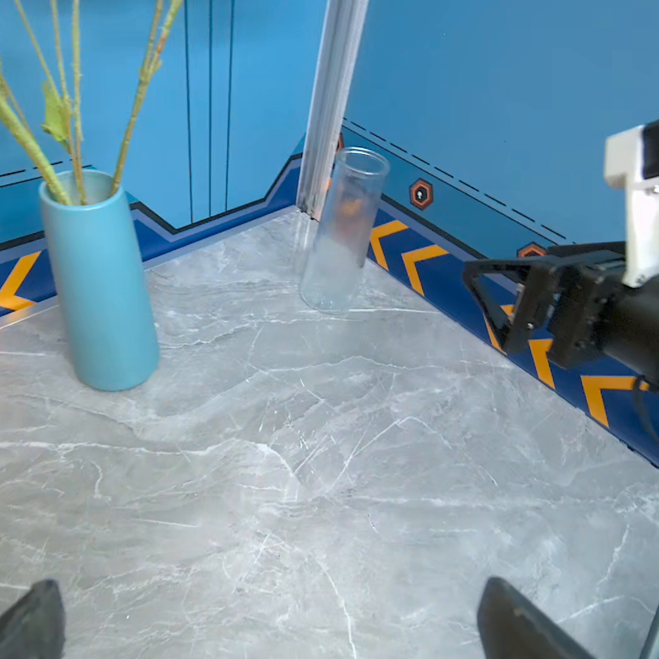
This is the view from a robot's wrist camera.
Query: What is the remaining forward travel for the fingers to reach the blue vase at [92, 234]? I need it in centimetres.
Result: 31.8
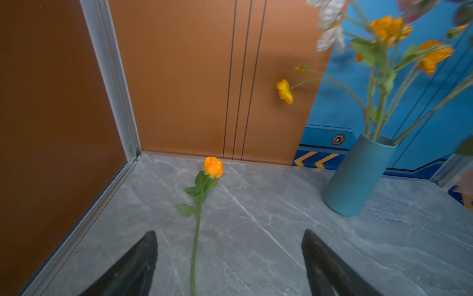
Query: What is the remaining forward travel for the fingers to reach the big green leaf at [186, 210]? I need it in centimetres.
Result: 25.7
